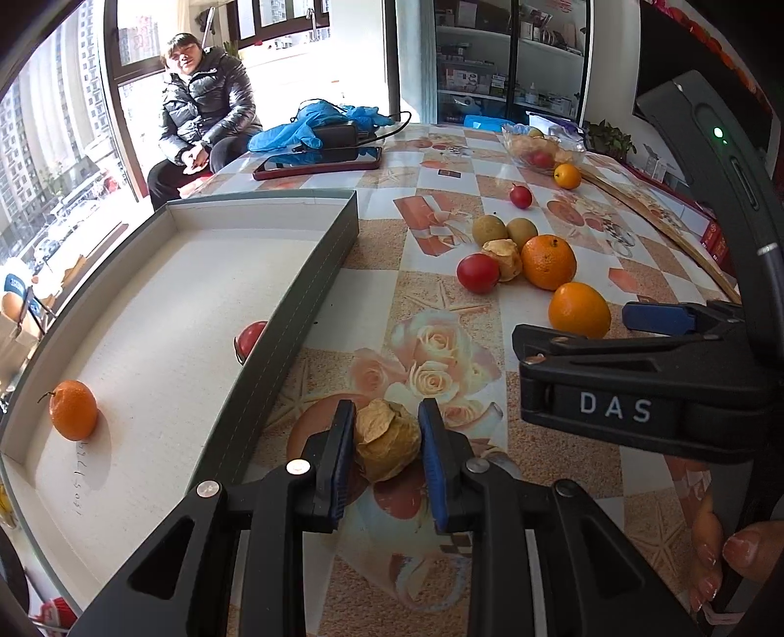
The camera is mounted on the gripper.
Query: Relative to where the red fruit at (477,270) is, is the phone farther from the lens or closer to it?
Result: farther
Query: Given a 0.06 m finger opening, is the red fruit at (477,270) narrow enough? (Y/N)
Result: Y
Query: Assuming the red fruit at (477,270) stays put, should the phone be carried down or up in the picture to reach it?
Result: down
